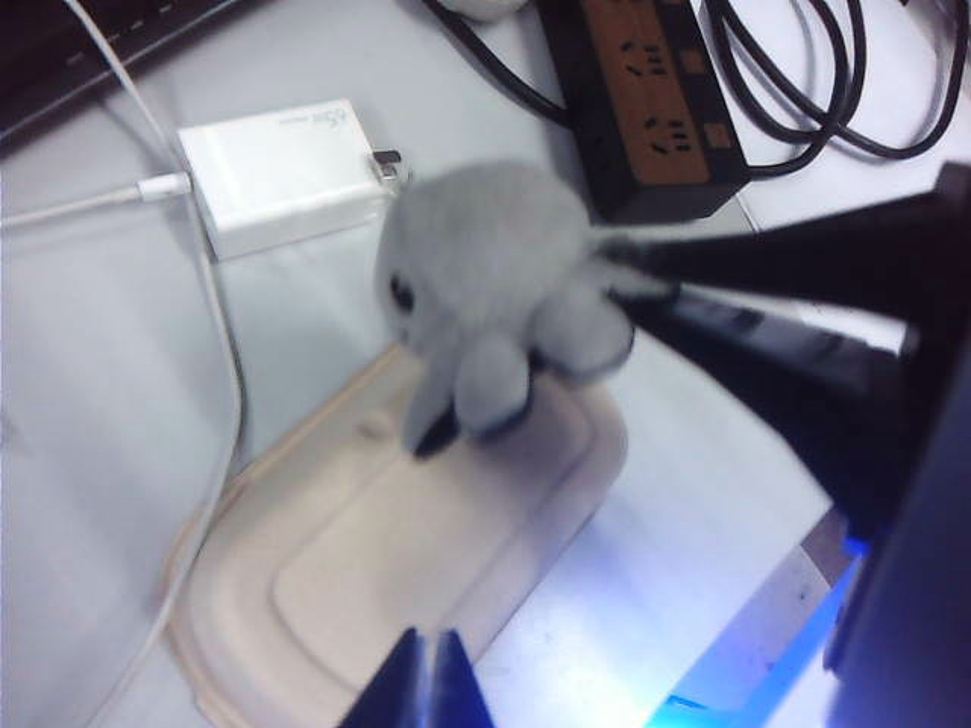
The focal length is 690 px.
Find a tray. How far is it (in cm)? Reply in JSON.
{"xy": [381, 563], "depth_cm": 21.7}
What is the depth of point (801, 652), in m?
0.318
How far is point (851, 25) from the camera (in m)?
0.450
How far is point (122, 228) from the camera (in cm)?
26.5
